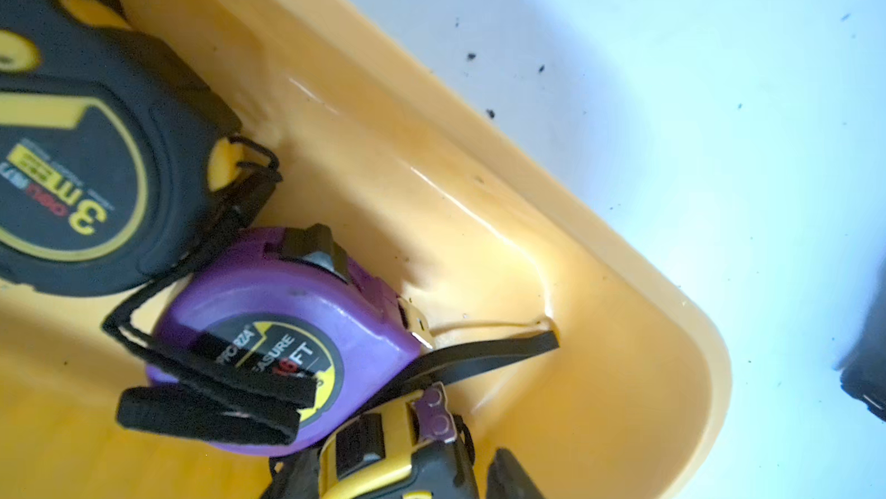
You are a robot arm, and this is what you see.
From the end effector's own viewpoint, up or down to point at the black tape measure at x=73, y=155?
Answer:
Go up to aim at the black tape measure at x=73, y=155.
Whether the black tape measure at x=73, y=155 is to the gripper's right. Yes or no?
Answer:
no
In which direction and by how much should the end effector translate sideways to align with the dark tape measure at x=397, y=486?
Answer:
0.1 inches to the left or so.
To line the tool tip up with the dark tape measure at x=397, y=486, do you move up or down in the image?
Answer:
Down, as the camera sees it.
